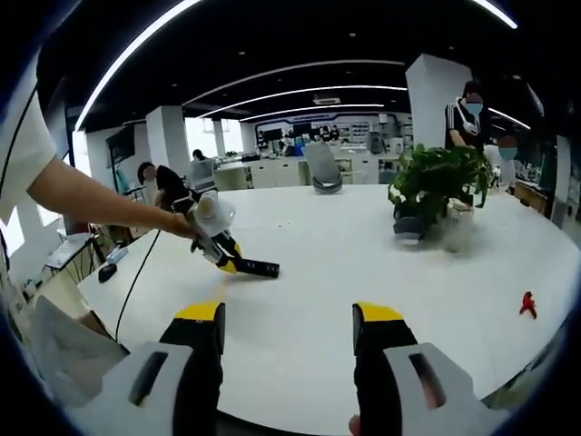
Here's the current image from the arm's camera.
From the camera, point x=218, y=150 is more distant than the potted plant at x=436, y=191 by three hundred sixty-seven centimetres.
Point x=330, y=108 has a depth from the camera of three hundred seventy-five centimetres.
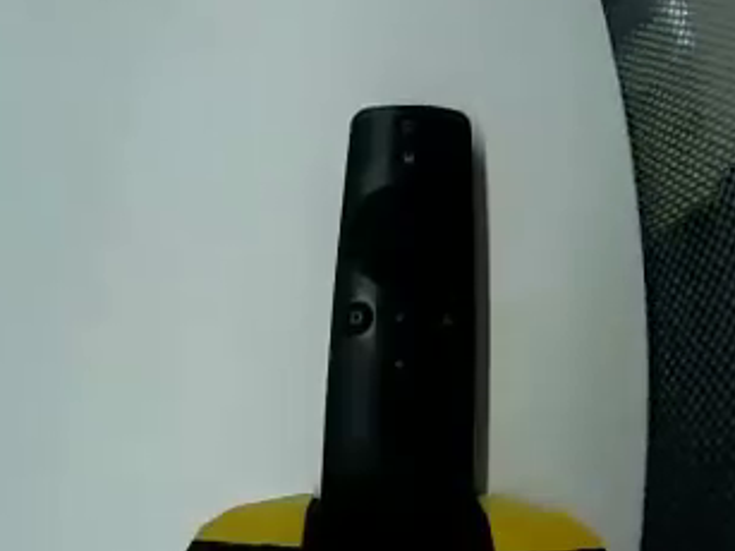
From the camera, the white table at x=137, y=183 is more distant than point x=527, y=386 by four centimetres.
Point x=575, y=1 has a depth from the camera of eighteen centimetres.
